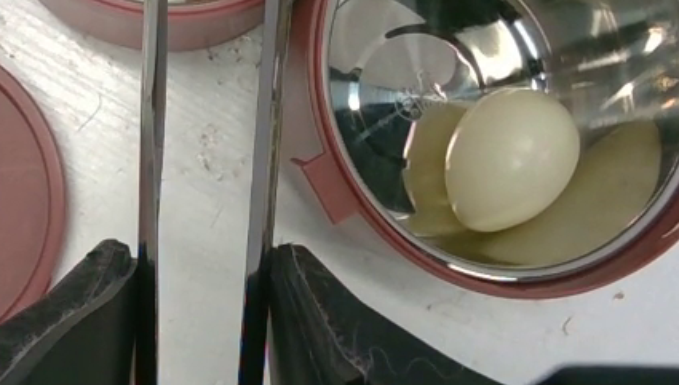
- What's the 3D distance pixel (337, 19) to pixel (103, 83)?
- 106 mm
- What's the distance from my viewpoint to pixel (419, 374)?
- 79 mm
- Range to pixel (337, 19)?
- 305 mm
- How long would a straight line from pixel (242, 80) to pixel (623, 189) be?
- 152 mm
